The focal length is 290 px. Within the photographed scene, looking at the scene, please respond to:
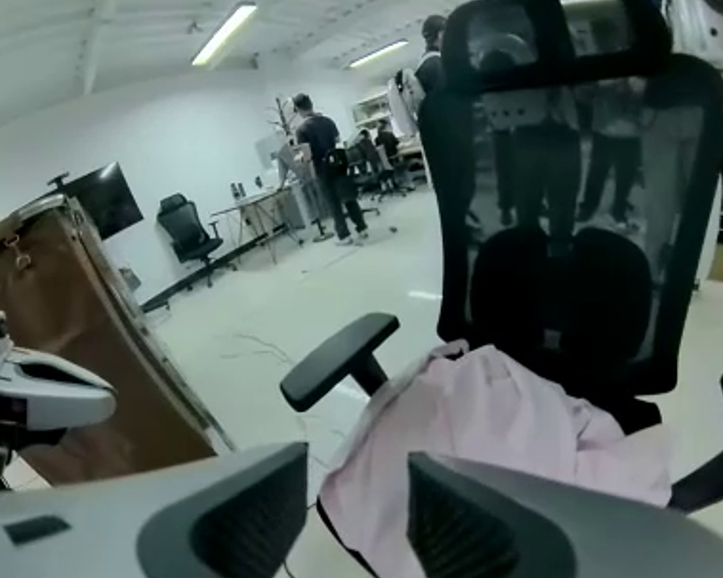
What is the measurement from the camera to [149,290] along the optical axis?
9.975 feet

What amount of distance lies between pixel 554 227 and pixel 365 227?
2698mm

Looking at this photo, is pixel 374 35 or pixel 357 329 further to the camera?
pixel 374 35

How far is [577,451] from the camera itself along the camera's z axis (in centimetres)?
30.9

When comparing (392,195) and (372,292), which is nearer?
(372,292)

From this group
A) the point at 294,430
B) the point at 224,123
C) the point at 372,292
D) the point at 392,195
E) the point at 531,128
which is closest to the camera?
the point at 531,128

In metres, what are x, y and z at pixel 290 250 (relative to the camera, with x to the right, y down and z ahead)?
(-0.852, -0.465, 3.421)

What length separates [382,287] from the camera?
1.98m

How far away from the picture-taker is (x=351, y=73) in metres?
5.29

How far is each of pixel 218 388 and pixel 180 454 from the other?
0.92 metres

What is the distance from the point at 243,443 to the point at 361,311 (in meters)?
1.00

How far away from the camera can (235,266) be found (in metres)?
3.58

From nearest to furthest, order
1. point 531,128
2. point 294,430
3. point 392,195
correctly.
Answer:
point 531,128 < point 294,430 < point 392,195

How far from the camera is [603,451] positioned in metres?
0.30

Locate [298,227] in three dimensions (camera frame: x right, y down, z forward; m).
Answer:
(-0.930, -0.907, 4.178)

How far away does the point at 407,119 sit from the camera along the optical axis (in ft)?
6.05

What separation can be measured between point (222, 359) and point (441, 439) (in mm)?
1686

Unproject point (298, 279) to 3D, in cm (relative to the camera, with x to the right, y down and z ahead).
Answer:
(-56.2, -8.7, 254.1)

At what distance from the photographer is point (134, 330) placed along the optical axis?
0.74m

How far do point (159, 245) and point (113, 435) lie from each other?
3364 mm

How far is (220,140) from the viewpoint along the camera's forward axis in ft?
11.71

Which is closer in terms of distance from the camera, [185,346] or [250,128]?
[185,346]

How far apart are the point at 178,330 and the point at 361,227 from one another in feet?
6.73
